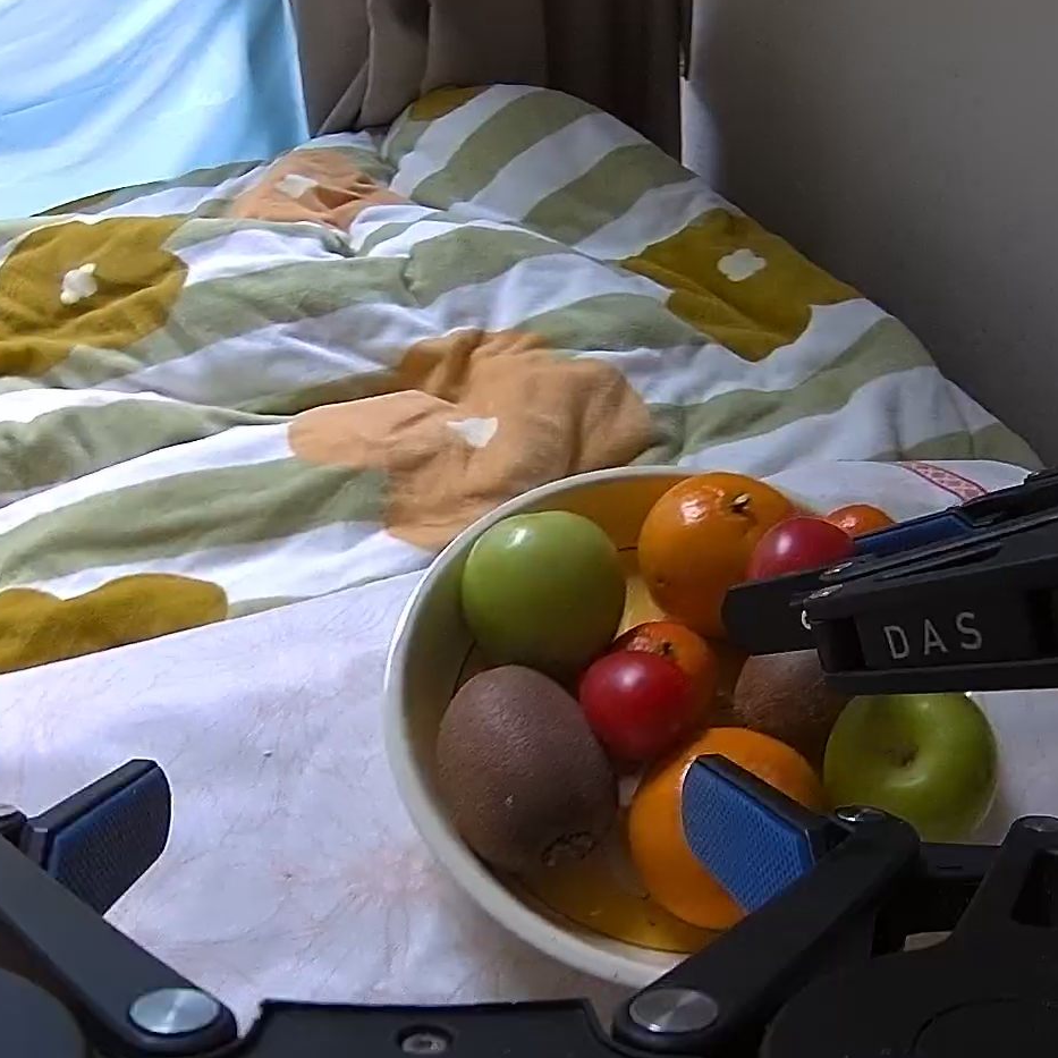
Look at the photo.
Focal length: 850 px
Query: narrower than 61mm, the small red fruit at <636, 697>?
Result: Yep.
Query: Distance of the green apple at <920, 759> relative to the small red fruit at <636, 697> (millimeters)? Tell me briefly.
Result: Roughly 82mm.
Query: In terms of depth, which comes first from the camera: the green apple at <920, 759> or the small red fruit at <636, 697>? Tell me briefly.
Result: Closer: the green apple
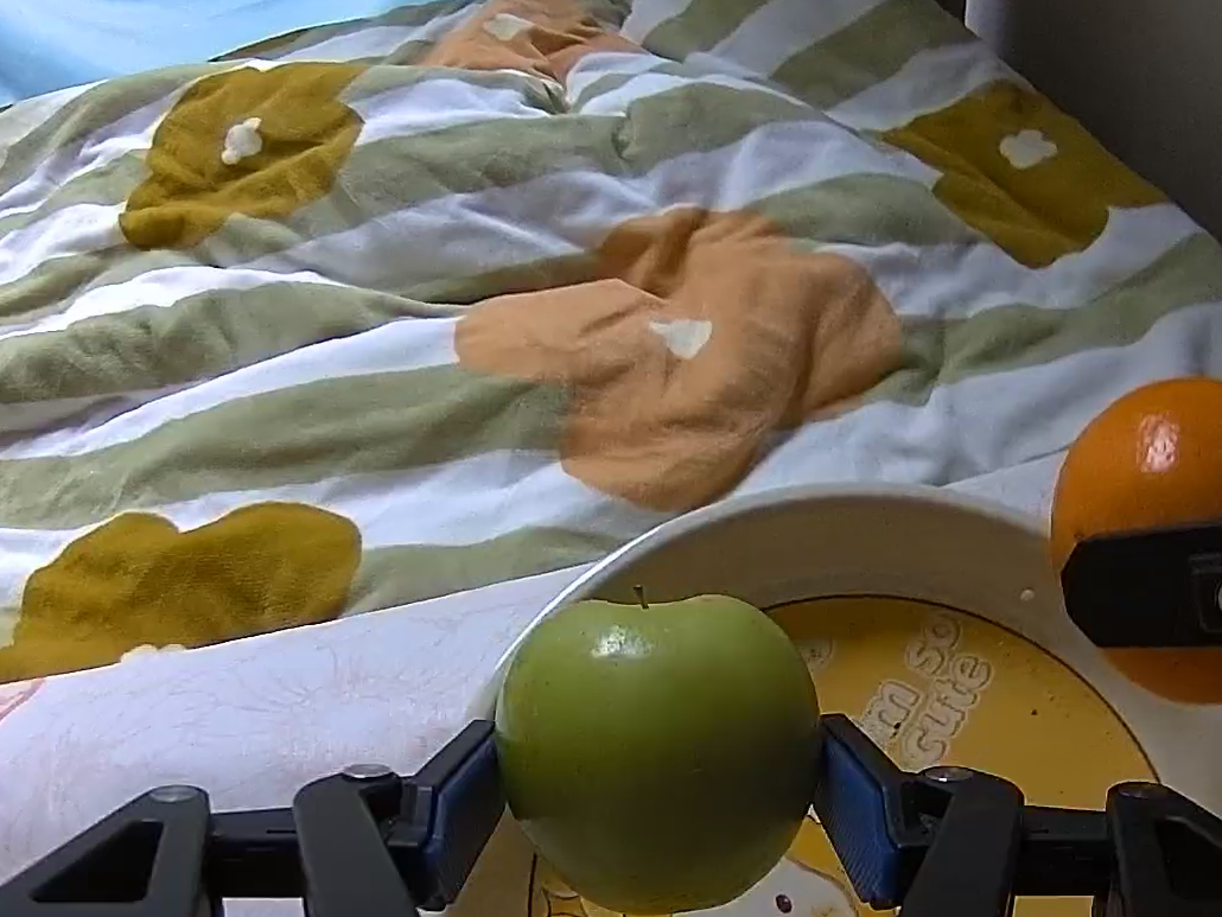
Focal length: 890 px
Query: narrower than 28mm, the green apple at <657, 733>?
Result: Nope.
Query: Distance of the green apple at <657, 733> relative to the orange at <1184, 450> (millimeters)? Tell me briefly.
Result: Roughly 96mm.
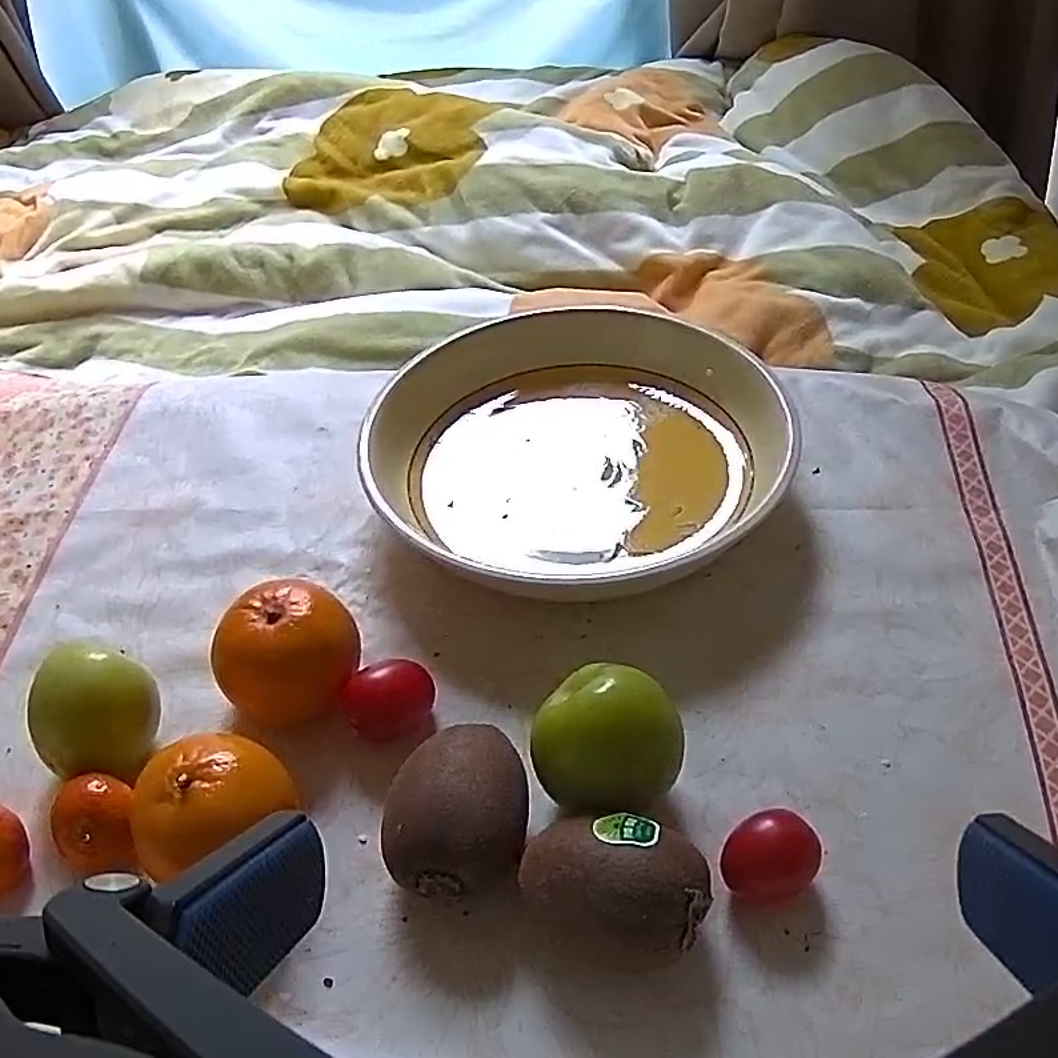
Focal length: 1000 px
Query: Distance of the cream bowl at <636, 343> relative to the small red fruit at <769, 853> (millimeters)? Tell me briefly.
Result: Roughly 293mm.
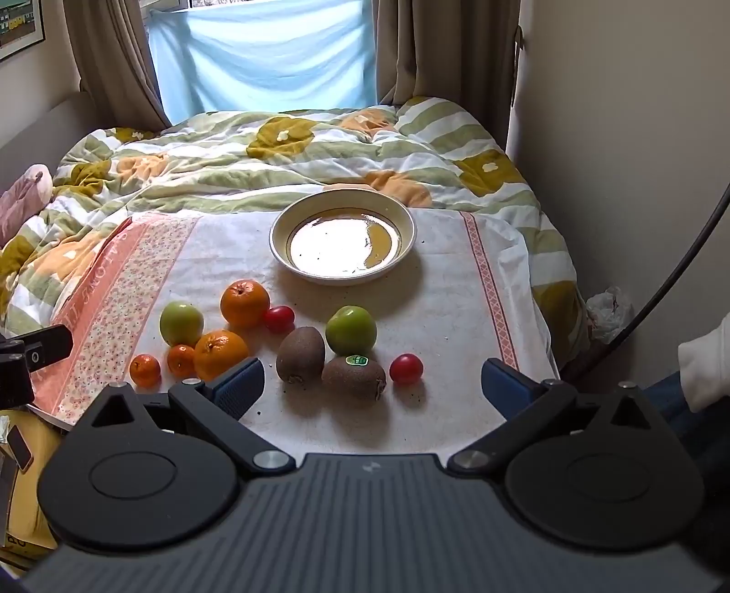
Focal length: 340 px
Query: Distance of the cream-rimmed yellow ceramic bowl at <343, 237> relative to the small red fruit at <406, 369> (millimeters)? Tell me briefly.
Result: Roughly 230mm.
